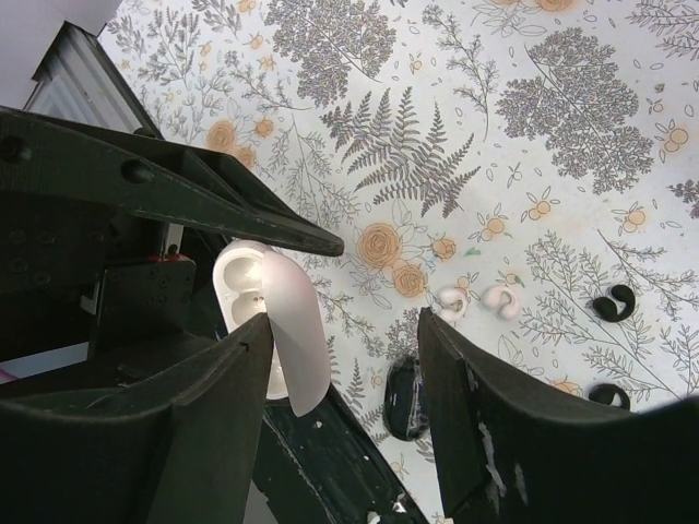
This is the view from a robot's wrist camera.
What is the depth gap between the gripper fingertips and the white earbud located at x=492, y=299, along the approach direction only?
About 11.1 cm.
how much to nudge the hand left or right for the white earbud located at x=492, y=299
11.0 cm right.
